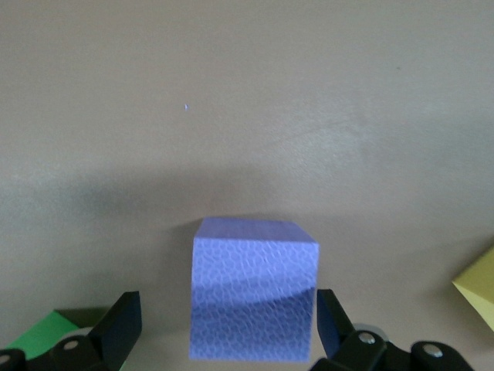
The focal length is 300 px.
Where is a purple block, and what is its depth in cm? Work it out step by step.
Location: (255, 267)
Edges: (192, 287), (313, 292)
Apparent span = sqrt((313 - 192)^2 + (292 - 287)^2) = 121 px
Real span: about 5.9 cm
Distance = focal length * real span / apparent span = 300 * 5.9 / 121 = 14.6 cm
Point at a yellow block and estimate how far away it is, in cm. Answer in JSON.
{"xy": [474, 282], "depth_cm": 19.8}
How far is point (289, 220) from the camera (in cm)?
20.2
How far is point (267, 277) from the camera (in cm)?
14.4
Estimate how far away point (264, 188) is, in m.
0.200
